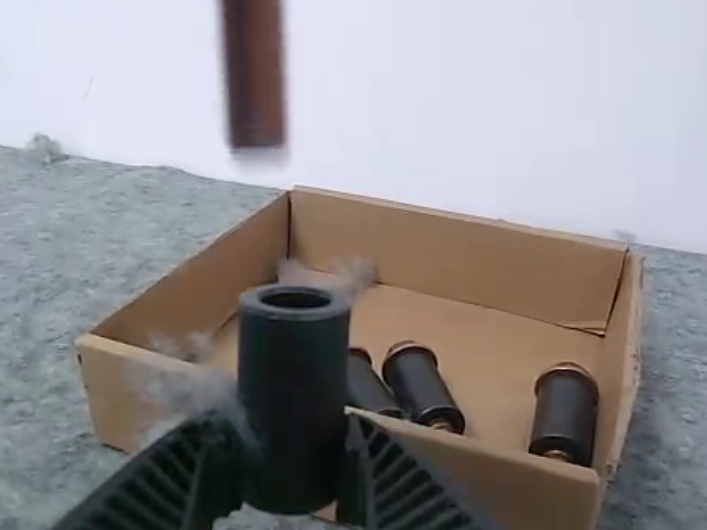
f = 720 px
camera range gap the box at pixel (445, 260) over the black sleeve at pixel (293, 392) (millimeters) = 209
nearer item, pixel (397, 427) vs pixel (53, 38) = pixel (397, 427)
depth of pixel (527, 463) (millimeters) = 174
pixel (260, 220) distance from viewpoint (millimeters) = 318
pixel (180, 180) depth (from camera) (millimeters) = 483
